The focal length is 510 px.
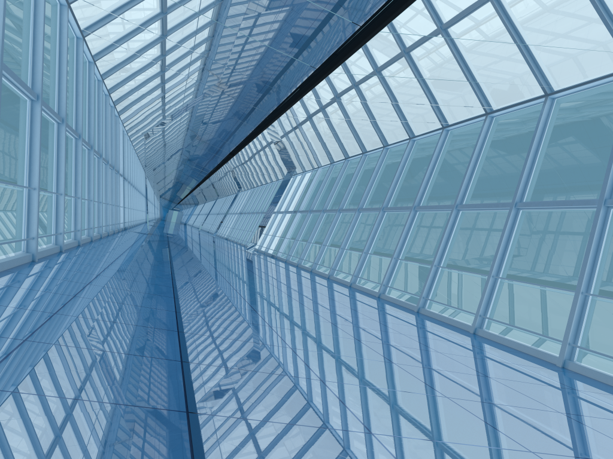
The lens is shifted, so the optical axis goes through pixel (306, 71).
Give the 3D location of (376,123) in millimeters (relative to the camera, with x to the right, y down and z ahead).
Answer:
(1793, 1317, 12919)

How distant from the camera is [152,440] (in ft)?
7.12

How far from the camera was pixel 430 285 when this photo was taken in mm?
10410

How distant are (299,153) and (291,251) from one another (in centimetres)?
522

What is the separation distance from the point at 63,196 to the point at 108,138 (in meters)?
8.34

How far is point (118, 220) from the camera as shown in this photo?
2012 cm

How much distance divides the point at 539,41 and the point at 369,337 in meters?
4.35

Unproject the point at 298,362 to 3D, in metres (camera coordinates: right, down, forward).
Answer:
(-0.06, 2.33, 4.06)

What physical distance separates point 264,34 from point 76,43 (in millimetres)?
6247

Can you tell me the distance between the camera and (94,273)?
6.93m

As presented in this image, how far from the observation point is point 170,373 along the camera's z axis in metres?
3.14

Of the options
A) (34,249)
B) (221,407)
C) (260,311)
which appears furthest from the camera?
(34,249)

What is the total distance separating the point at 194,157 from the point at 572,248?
34.4 m

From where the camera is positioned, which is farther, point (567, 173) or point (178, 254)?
point (567, 173)

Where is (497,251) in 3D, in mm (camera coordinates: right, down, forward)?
(3338, 3138, 8845)

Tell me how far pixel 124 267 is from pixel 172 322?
162 inches

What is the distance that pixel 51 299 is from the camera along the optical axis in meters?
4.67

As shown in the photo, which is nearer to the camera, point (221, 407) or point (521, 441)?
point (221, 407)

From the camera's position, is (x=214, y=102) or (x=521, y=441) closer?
(x=521, y=441)

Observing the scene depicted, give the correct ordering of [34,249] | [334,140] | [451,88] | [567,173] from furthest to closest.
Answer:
[567,173]
[334,140]
[451,88]
[34,249]

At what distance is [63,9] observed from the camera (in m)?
9.97

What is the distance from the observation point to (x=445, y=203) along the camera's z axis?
1449 inches

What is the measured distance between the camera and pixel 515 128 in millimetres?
44250
